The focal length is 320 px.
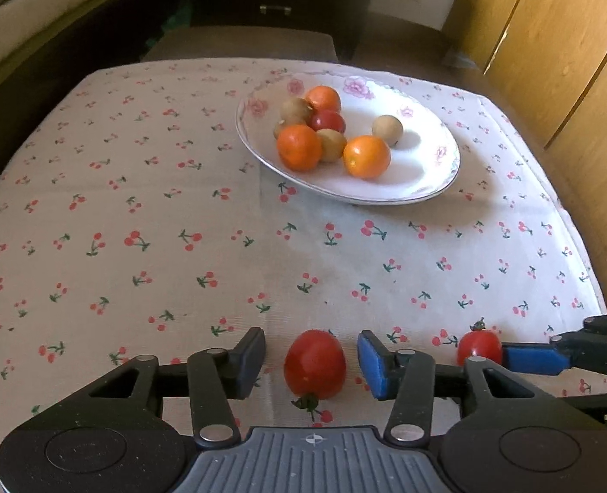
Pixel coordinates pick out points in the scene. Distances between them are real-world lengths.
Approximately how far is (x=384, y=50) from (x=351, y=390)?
1.29m

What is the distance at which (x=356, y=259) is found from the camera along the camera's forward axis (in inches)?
8.27

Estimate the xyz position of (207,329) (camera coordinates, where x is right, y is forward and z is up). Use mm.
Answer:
(-53, 169, -45)

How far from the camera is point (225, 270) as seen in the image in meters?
0.19

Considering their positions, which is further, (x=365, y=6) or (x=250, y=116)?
(x=365, y=6)

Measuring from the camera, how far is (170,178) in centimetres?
22.6

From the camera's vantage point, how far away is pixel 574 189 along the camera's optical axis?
583 millimetres

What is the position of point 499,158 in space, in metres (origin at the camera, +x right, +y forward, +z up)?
(0.222, 0.311, 0.103)

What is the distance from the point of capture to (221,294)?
183mm

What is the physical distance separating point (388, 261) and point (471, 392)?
0.14 m

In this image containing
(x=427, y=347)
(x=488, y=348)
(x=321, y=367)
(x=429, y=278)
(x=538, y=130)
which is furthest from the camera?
(x=538, y=130)

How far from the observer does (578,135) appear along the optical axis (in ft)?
1.80

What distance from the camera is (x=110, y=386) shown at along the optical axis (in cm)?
7.4

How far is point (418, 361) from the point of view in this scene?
3.69 inches

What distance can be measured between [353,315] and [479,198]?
171mm

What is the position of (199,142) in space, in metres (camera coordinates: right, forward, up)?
(-0.088, 0.255, 0.088)

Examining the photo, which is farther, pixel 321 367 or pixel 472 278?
pixel 472 278

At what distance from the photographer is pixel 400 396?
0.238ft

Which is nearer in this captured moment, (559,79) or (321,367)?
(321,367)

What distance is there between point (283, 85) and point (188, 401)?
269 mm

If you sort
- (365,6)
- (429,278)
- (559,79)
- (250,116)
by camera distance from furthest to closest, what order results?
(365,6) > (559,79) > (250,116) > (429,278)

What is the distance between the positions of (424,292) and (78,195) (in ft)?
0.86

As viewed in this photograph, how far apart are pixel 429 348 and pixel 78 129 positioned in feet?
1.17
